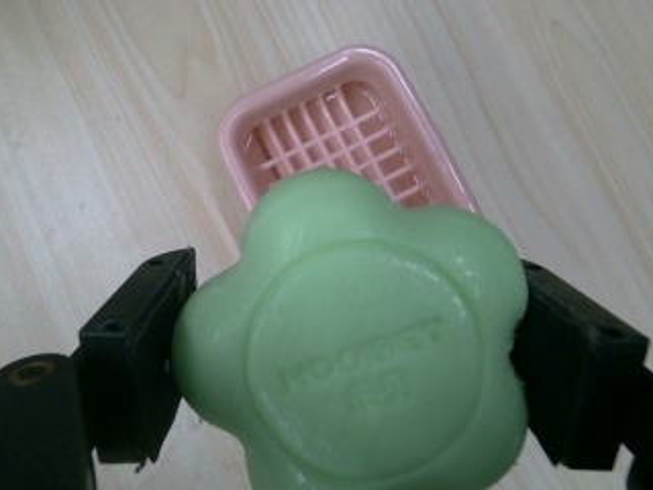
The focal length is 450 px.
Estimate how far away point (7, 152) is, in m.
0.217
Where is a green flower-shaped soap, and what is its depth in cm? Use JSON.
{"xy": [352, 354], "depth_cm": 6.8}
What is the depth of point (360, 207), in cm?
7.2
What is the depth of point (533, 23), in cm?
21.9
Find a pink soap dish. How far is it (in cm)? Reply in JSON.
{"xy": [341, 139], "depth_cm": 20.1}
